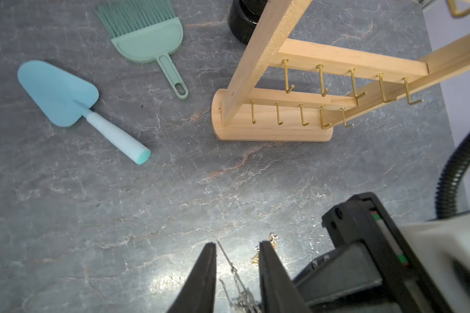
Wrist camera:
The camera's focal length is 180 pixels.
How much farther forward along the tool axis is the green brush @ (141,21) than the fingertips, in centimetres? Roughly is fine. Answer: About 32 centimetres
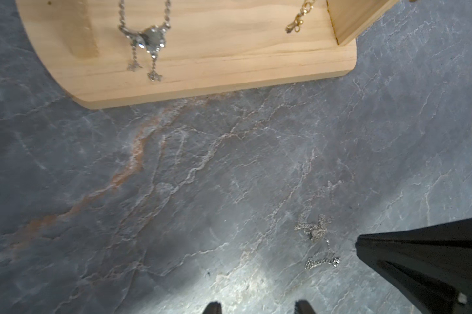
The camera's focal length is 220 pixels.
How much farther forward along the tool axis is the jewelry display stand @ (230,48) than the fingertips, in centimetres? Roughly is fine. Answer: About 13 centimetres
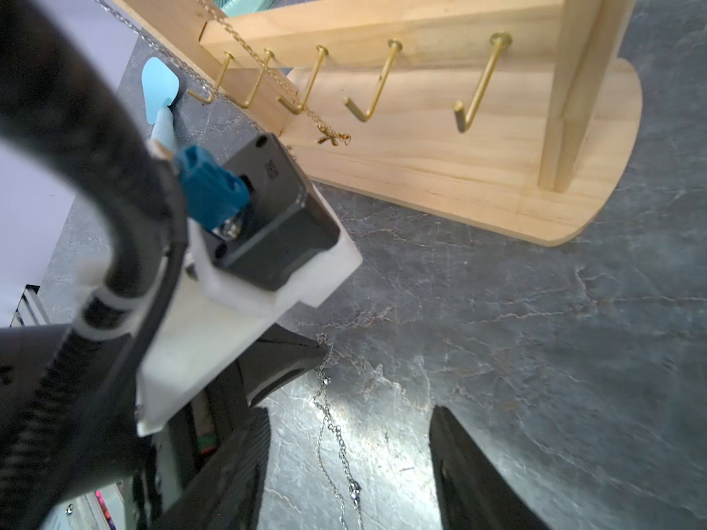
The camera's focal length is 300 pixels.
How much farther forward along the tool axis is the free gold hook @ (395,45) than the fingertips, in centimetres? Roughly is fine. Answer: About 7 centimetres
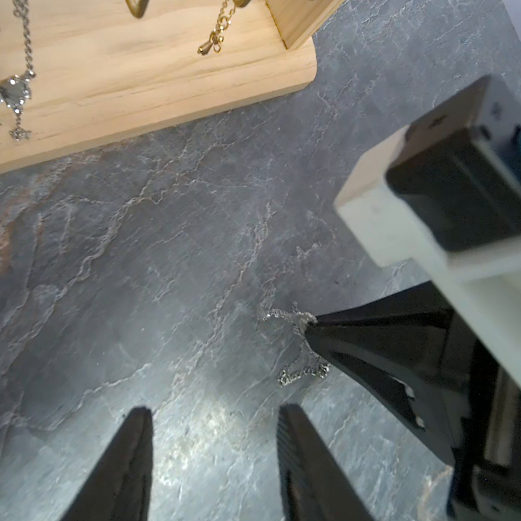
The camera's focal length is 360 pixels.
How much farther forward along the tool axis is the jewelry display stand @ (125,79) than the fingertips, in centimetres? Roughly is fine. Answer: About 13 centimetres
